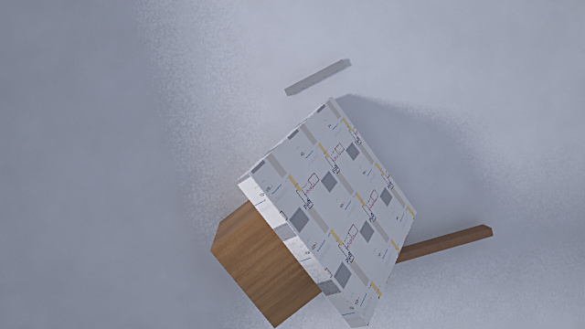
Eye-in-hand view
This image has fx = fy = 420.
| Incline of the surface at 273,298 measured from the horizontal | 0 deg |
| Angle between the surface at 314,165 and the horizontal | 47 deg |
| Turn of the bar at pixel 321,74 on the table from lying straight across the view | 27 deg |
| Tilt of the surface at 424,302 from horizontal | 0 deg |
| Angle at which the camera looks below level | 82 deg |
